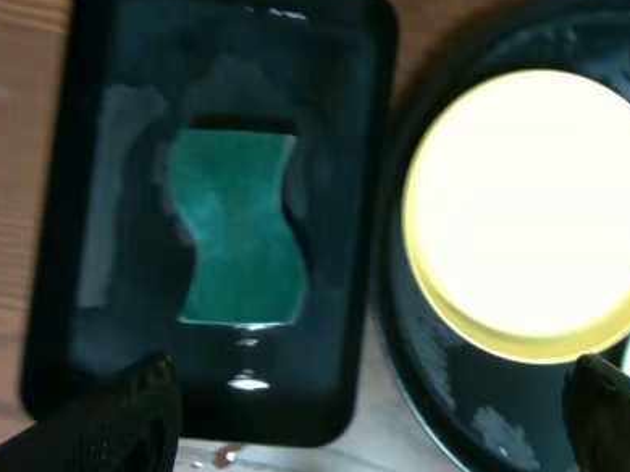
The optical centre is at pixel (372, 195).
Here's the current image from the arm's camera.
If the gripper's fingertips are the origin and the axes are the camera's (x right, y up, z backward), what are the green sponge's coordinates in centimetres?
(-8.4, 5.2, -21.2)
